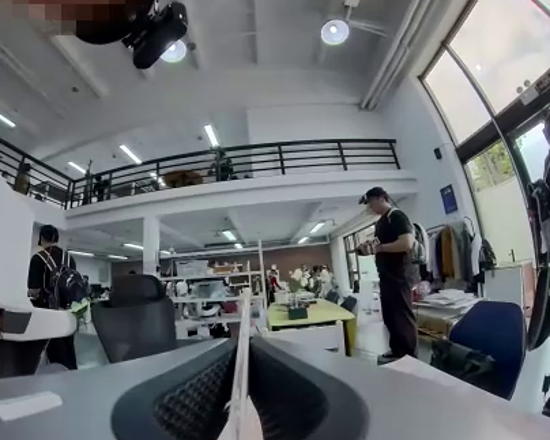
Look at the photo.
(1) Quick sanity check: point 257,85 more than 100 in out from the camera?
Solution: yep
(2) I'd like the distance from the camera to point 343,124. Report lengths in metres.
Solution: It's about 4.567 m away.
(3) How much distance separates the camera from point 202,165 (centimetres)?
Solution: Its depth is about 418.8 cm.
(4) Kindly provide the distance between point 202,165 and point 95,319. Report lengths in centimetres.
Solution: I'd say 393.3 cm.
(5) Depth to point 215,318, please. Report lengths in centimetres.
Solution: 318.2 cm, roughly.
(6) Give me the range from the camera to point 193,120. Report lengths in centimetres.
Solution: 532.4 cm or so.
